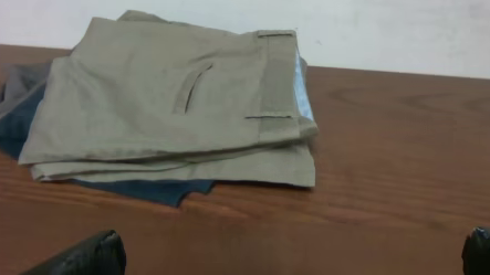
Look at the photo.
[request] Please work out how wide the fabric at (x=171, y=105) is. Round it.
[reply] 26 cm wide.
